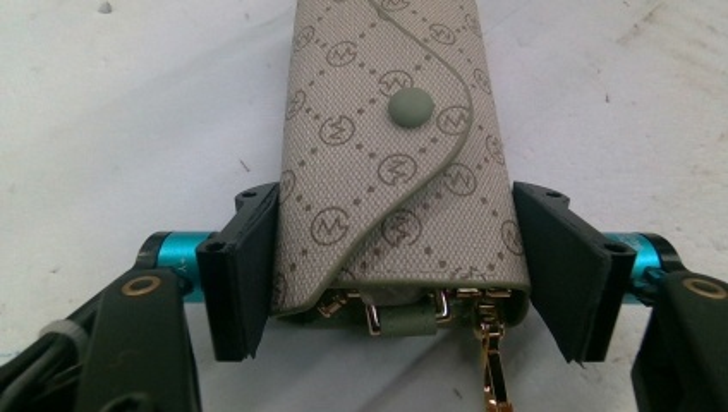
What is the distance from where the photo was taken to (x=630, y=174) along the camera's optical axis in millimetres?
116

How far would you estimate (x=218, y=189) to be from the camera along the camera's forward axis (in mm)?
114

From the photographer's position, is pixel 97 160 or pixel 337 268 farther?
pixel 97 160

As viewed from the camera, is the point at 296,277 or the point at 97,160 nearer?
the point at 296,277

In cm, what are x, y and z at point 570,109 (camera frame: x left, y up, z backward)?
(-7.1, 3.3, -12.7)

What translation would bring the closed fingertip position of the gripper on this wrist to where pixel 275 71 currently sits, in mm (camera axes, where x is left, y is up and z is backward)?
(42, 56, -21)

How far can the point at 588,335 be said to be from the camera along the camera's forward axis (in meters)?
0.068

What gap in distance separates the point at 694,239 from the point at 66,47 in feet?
0.729

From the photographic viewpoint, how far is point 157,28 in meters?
0.144

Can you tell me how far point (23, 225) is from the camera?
0.109 meters

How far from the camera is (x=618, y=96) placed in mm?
129

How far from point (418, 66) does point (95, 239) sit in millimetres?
102

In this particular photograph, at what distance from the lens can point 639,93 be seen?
5.11 inches

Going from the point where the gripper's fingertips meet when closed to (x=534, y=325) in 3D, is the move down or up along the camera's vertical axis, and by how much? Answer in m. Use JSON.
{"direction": "down", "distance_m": 0.024}

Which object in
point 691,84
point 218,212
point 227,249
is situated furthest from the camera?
point 691,84

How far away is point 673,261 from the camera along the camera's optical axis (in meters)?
0.072

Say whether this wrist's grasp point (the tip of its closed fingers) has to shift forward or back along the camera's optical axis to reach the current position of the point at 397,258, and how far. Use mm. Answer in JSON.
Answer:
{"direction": "back", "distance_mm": 36}

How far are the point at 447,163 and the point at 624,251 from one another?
35mm

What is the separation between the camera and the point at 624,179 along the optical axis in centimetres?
11.5

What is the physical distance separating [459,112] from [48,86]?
0.144 metres

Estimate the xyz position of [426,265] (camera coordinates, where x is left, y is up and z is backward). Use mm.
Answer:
(-13, -12, -77)

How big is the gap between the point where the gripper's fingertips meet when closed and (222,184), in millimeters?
55

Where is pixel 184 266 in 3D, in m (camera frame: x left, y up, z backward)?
(0.035, -0.012, -0.071)

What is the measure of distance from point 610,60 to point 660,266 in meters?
0.098

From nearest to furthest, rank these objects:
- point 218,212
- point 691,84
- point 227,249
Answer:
point 227,249 → point 218,212 → point 691,84

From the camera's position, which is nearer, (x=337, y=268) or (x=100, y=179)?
(x=337, y=268)

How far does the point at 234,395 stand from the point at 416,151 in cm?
7.2
